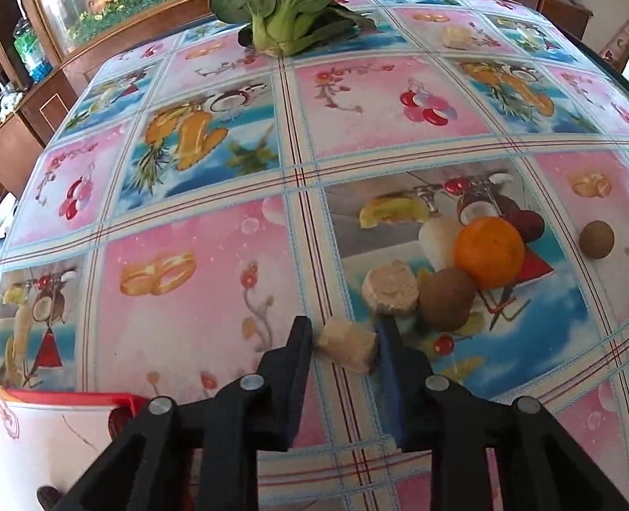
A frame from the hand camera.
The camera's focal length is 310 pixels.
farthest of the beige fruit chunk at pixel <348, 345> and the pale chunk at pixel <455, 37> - the pale chunk
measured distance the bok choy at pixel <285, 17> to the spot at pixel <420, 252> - 23.8 centimeters
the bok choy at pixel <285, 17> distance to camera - 21.3 centimeters
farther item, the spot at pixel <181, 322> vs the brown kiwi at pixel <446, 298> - the spot at pixel <181, 322>
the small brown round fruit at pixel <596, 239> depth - 11.0 centimeters
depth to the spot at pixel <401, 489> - 9.1 centimeters
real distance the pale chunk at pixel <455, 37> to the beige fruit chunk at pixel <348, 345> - 34.4 centimeters
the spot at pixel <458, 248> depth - 11.8 centimeters
